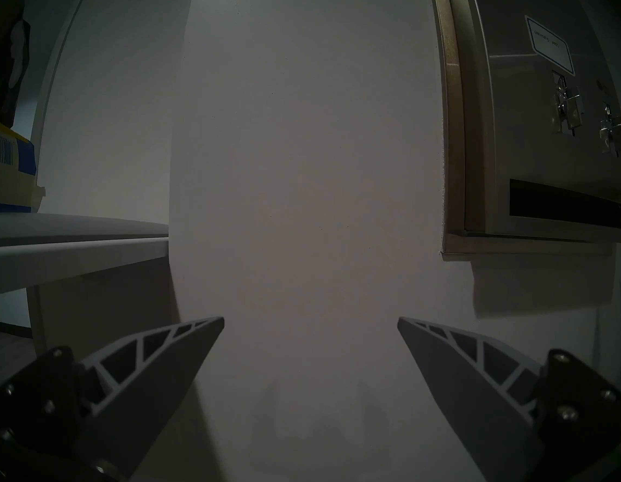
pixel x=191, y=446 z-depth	9.9 inches
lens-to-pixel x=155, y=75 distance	19.4 inches
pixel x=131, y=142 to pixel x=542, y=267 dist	28.4 inches
